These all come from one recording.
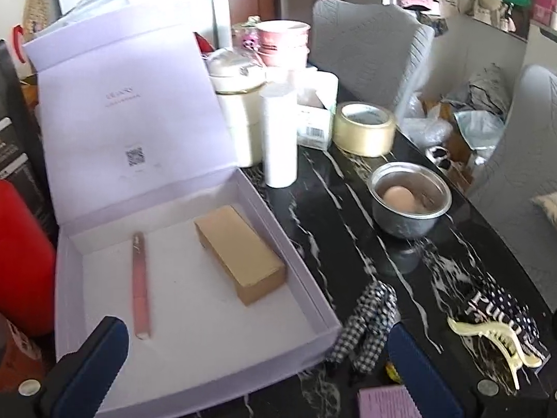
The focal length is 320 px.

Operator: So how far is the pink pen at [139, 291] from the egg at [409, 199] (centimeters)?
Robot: 31.3 cm
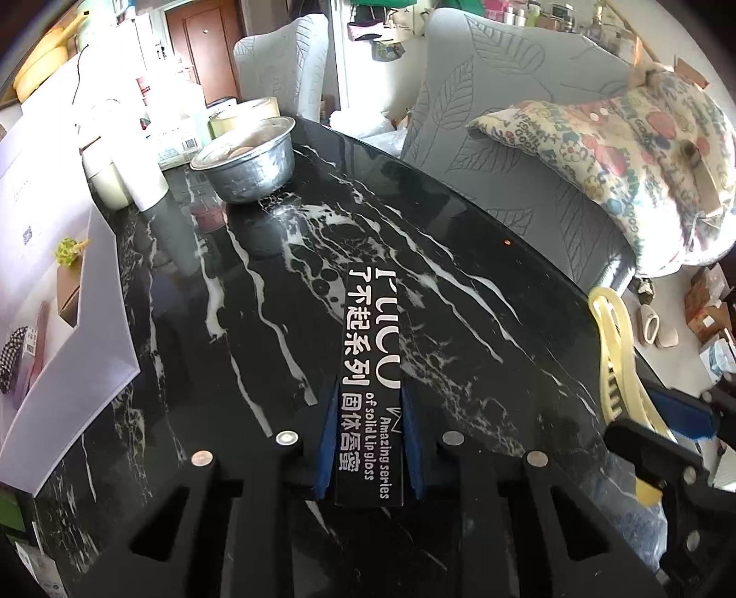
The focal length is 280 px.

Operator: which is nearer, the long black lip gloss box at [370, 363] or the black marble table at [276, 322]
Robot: the long black lip gloss box
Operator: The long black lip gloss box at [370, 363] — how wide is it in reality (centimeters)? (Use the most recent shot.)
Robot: 2.4 cm
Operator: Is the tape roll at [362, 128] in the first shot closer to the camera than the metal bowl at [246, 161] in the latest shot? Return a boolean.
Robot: false
